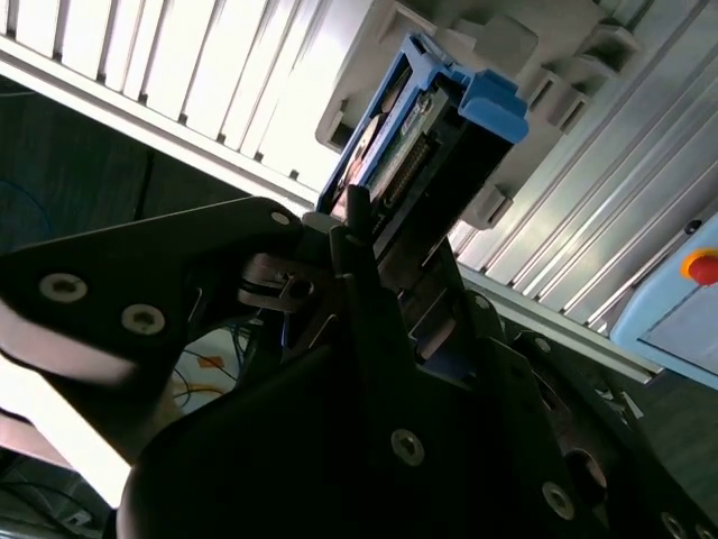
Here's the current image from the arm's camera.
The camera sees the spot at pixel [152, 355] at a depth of 7 cm.
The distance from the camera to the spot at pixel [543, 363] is 12 cm.
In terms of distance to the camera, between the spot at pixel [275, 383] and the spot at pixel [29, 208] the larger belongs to the spot at pixel [29, 208].
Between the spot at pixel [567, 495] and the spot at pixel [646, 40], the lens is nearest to the spot at pixel [567, 495].
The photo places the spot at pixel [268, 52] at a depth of 40 cm.
